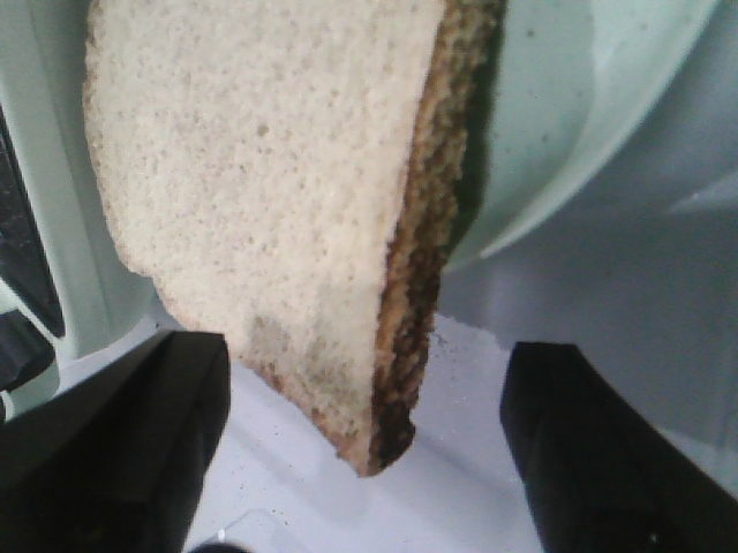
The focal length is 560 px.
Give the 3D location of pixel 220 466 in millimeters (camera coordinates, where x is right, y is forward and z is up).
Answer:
(-80, 305, -115)

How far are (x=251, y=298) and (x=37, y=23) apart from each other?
0.382 feet

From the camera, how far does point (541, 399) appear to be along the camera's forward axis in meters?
0.093

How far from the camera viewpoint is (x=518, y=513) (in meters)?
0.156

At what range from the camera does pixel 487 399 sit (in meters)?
0.151

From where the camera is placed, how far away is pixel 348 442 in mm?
116

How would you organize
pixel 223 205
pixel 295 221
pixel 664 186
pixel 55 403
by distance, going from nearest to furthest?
pixel 55 403, pixel 664 186, pixel 295 221, pixel 223 205

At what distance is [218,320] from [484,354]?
72mm

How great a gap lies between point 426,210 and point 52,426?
0.067 metres

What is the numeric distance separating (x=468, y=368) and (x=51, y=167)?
15.0 cm

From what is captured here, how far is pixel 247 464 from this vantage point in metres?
0.280

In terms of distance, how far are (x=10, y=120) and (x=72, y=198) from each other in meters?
0.031

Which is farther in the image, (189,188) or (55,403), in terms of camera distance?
(189,188)

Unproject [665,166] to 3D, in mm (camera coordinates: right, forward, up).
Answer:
(53, 103, 15)

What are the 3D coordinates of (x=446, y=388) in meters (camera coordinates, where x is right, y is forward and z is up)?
(0.022, 0.161, -0.039)

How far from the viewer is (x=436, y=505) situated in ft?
0.592

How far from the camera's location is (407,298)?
4.18 inches

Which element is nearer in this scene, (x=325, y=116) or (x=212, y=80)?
(x=325, y=116)

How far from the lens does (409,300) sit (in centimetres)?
10.7

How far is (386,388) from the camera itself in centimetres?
11.0

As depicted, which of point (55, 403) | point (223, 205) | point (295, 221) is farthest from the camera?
point (223, 205)

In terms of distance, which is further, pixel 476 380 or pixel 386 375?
pixel 476 380
